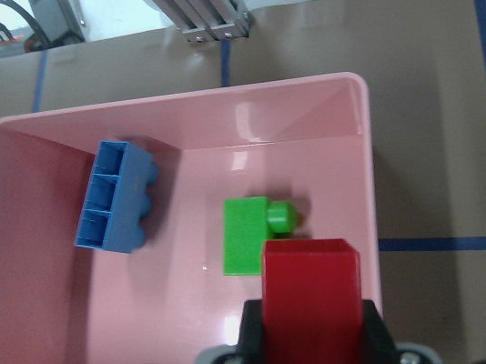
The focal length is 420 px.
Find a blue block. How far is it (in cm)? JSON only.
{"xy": [116, 202], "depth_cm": 36.4}
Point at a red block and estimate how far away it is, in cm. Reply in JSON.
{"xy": [310, 302], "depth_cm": 13.8}
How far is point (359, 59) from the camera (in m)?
0.388
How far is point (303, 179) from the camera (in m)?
0.376
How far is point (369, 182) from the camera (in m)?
0.264
